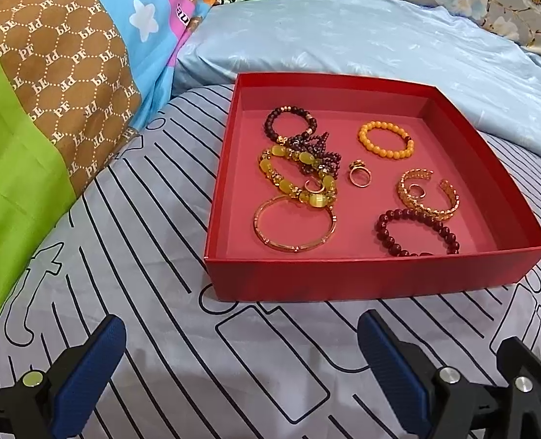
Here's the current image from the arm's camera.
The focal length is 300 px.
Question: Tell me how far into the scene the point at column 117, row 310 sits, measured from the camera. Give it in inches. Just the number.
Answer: 6.9

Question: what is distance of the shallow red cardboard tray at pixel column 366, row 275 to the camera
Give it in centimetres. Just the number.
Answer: 15.7

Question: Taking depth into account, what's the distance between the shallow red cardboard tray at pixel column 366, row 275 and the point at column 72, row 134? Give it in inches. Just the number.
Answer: 10.6

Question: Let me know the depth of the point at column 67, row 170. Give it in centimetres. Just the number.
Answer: 23.1

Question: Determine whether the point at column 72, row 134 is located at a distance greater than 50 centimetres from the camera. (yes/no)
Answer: No

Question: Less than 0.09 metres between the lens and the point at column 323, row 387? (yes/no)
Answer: No

